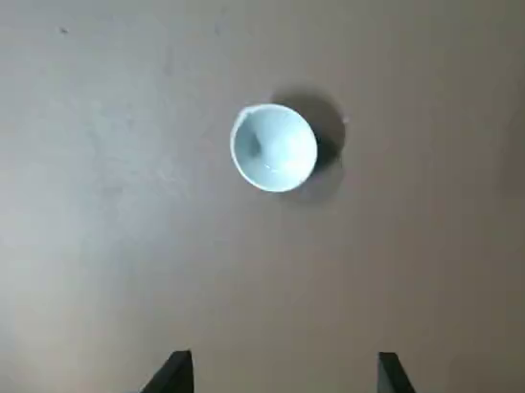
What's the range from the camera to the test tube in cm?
The camera can't see the test tube from here.
The crucible: how far in front of the fingers, along the direction the hand points in cm?
15.1 centimeters.
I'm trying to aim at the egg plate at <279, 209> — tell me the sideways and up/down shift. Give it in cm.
I don't see the egg plate anywhere in the frame.
